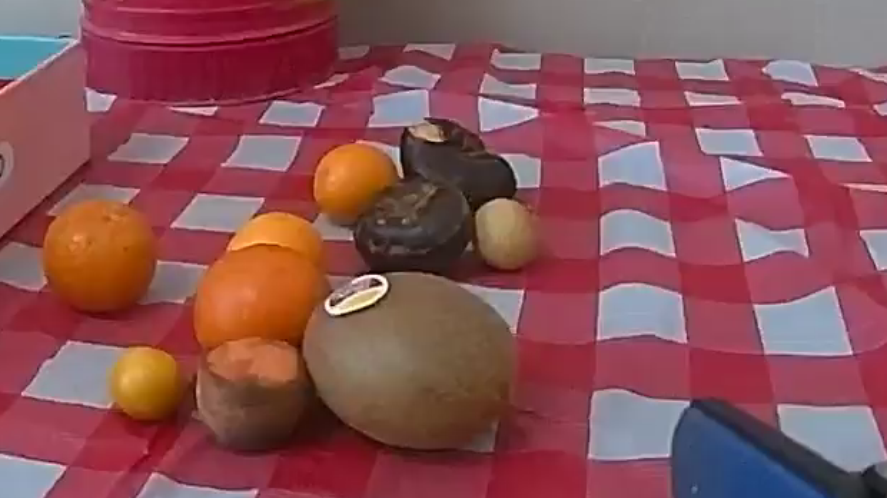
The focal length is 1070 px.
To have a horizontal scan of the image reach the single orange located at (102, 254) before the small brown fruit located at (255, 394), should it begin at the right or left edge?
left
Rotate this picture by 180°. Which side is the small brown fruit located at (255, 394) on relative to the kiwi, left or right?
right
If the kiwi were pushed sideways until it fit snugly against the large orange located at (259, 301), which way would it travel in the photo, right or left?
left
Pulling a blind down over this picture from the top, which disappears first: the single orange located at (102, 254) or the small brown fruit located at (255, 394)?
the single orange
